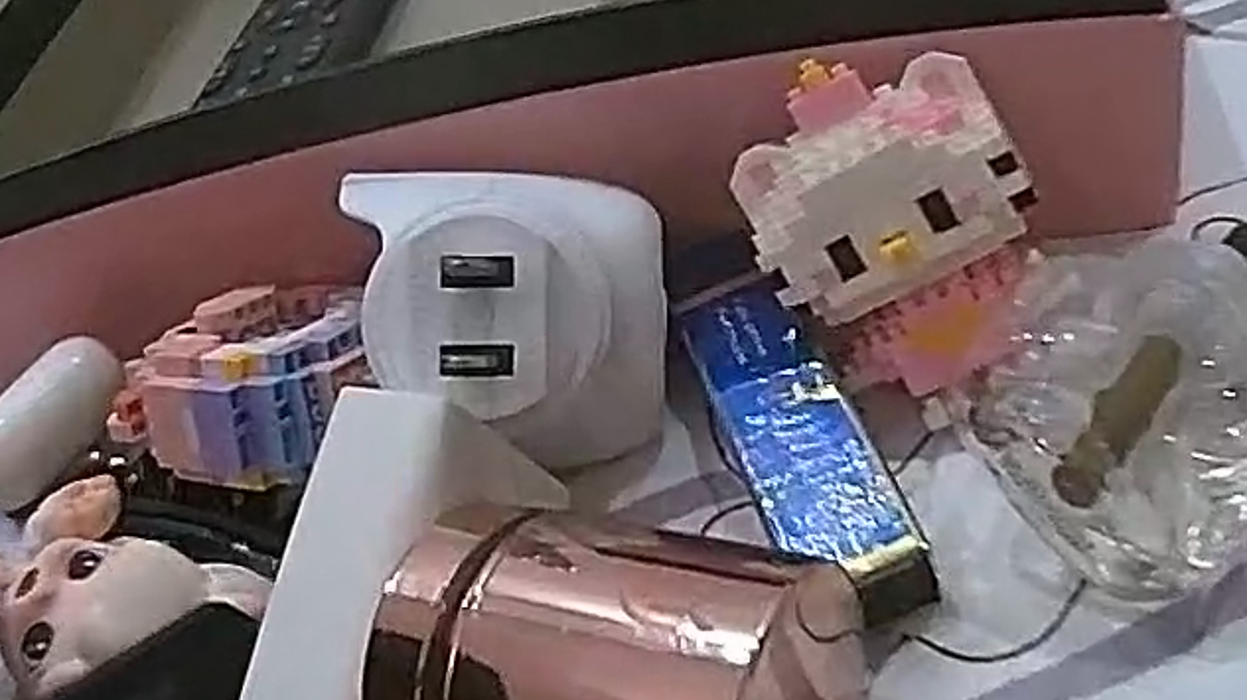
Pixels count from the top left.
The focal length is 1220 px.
Input: To keep the doll from colliding with the white charger block @ (348, 553), which sideways direction in the image should it not be moved, right or left?
Output: Right.
Input: Is this statement false or true: the doll is not to the right of the white plug adapter?
Output: True.
